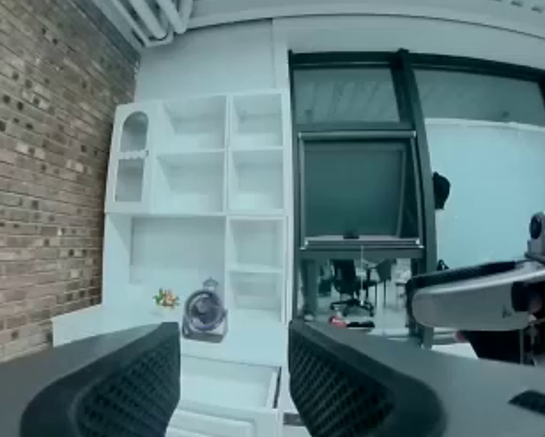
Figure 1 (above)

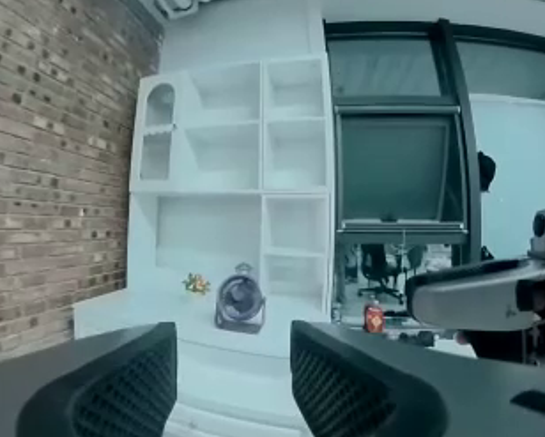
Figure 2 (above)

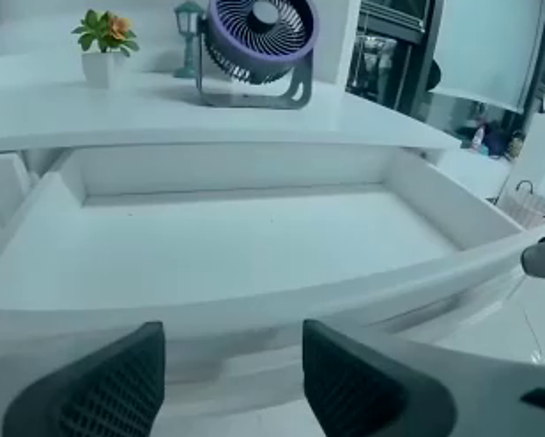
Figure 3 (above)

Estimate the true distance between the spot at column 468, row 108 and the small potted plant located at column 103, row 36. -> Approximately 2.49 m.
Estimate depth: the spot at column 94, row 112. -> I'd say 0.27 m.
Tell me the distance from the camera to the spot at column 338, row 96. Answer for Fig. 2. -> Its depth is about 1.76 m.
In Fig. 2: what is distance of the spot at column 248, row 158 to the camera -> Around 1.42 m.
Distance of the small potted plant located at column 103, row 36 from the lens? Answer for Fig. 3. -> Around 0.34 m.
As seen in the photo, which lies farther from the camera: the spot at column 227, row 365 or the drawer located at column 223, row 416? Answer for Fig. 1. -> I think the spot at column 227, row 365.
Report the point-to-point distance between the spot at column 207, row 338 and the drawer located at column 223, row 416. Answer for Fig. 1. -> Roughly 0.38 m in a straight line.
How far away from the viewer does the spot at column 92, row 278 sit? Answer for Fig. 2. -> It's about 1.17 m away.
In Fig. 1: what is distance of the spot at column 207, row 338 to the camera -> That's 0.99 m.
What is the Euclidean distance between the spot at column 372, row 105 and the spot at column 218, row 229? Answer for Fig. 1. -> Looks like 1.52 m.
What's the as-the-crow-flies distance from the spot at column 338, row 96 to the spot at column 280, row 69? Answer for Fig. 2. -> Approximately 0.70 m.
